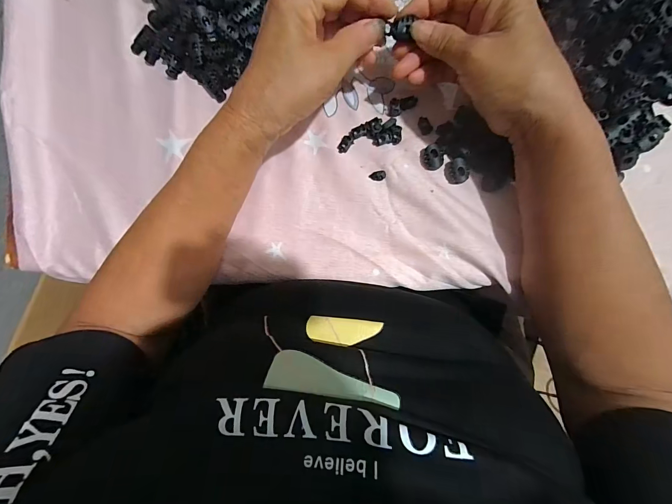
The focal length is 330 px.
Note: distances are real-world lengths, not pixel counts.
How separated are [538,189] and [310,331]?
19.7 cm

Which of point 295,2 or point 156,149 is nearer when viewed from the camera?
point 295,2

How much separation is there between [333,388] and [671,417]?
225mm

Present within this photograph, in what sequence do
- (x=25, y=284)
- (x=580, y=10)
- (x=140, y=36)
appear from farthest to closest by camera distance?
(x=25, y=284)
(x=140, y=36)
(x=580, y=10)

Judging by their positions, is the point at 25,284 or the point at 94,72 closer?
the point at 94,72

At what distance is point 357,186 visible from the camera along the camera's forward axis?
30.8 cm

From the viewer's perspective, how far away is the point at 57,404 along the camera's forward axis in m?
0.19

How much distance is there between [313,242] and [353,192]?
60 mm

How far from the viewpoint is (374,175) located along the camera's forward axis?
305mm

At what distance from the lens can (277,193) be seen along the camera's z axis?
1.037 feet

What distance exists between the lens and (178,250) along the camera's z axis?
26.2 centimetres

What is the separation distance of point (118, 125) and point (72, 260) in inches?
5.91

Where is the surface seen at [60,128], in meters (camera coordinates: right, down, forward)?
(-0.286, -0.128, 0.340)

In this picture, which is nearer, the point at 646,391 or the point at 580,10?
the point at 646,391

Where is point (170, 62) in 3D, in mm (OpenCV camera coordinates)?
(-163, -188, 322)

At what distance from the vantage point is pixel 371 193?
305 millimetres

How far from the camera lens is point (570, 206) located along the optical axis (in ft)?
0.75

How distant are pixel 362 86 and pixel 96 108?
10.82 inches

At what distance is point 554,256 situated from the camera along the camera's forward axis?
245 mm

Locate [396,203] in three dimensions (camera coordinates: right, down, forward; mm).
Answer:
(56, -44, 301)

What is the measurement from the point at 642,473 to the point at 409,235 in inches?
8.81

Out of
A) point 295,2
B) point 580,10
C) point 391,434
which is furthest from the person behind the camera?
point 580,10

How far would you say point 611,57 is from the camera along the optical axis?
0.26m
